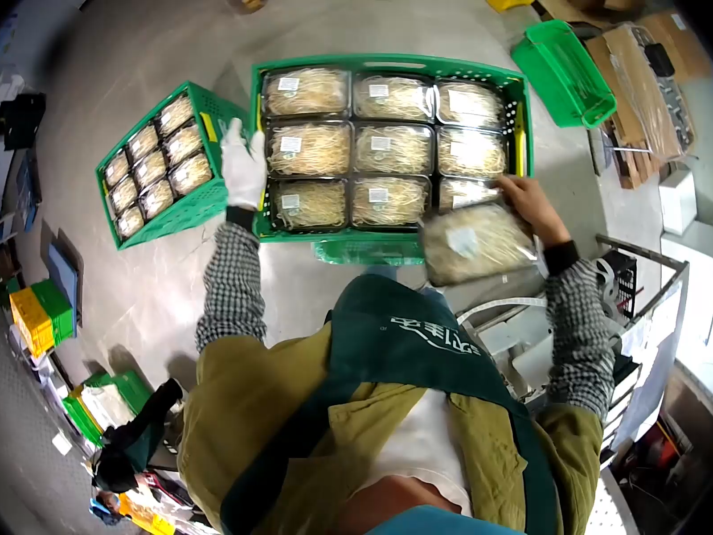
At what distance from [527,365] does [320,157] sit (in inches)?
45.63

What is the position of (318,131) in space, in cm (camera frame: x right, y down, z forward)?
(-7.4, -27.2, 50.0)

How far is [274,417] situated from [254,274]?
0.848 feet

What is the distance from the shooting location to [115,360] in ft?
4.777

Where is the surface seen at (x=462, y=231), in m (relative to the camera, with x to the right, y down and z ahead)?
(0.159, -0.054, 0.391)

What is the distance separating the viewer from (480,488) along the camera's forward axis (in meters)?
0.133

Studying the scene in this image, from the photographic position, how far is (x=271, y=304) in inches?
58.93

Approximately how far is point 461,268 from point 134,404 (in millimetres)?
2605

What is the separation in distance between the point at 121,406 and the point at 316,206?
2303 mm

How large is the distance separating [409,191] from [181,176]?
718 mm

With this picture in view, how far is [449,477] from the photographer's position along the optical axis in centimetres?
14.4

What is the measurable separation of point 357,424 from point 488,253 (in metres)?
0.303

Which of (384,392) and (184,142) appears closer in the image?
(384,392)

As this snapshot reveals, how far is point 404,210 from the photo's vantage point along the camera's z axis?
0.598 metres

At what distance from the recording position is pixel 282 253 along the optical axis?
1.472m

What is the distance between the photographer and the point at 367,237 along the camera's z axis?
58.4 centimetres

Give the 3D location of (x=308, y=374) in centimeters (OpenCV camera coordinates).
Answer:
(-4.6, 10.4, 25.1)

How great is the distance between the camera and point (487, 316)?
1.541m

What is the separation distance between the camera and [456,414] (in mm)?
206
